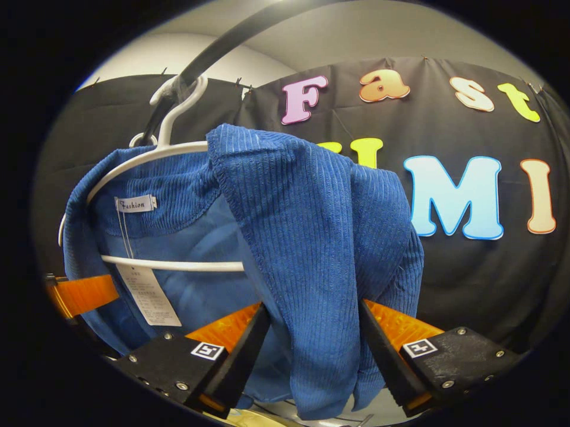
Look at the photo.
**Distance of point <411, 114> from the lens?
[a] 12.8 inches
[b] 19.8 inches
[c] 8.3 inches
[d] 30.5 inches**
[b]

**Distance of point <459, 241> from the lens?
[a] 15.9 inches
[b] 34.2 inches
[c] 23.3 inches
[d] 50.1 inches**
[a]

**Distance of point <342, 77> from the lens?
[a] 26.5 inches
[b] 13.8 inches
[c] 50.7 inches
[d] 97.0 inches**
[a]

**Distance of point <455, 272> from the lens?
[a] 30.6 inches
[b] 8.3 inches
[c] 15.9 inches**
[c]

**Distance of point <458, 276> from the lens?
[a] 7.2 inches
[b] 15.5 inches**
[b]

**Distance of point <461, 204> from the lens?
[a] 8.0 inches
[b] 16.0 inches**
[b]

